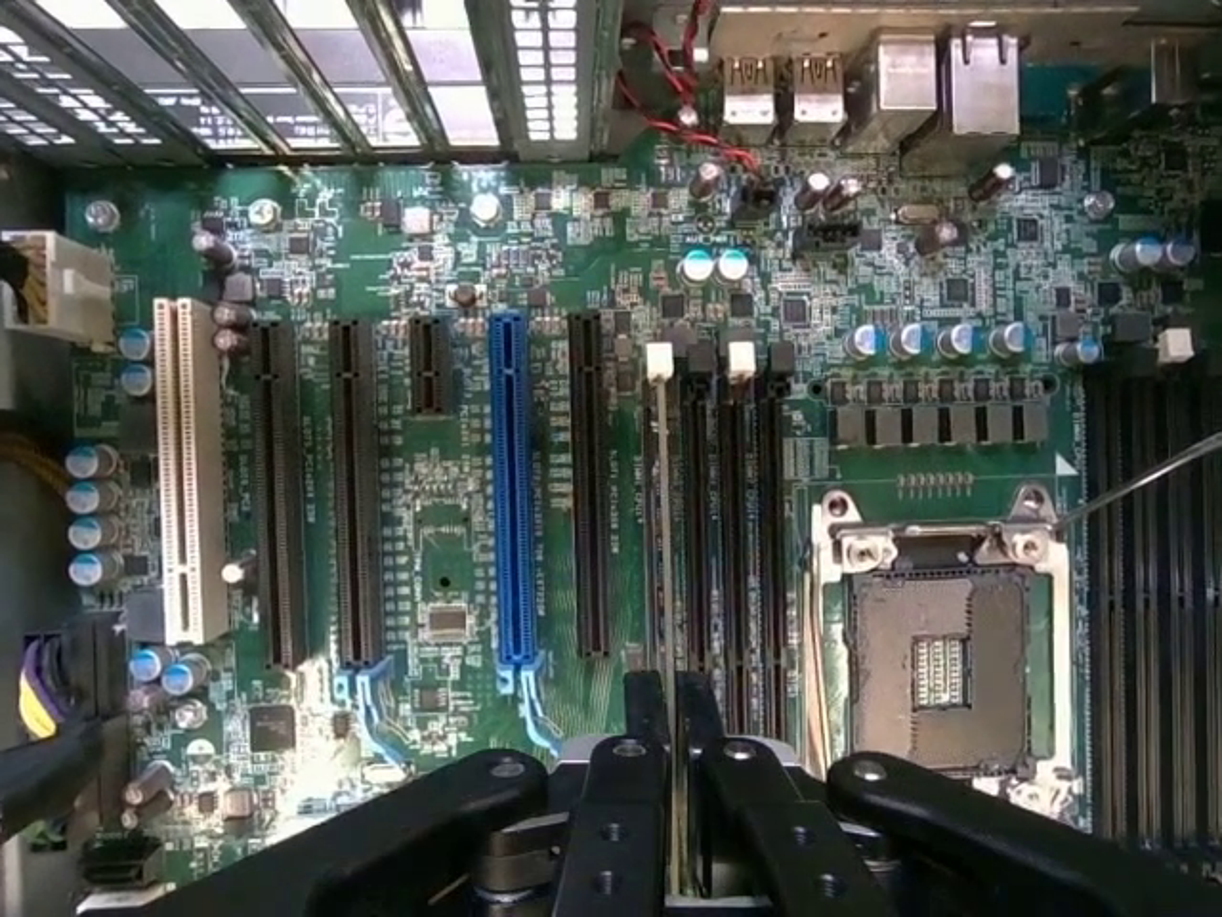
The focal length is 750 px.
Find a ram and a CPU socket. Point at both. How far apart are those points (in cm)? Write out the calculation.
Ram: at (661, 556), depth ~ 20.2 cm
CPU socket: at (938, 658), depth ~ 20.7 cm
Gap across the image ~ 8.2 cm
Depth gap = 20.7 - 20.2 = 0.5 cm
Straight-line distance = sqrt(gap across the image**2 + depth gap**2) = sqrt(8.2**2 + 0.5**2) = 8.2 cm
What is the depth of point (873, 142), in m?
0.197
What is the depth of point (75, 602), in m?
0.196
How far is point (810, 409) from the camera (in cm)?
20.6
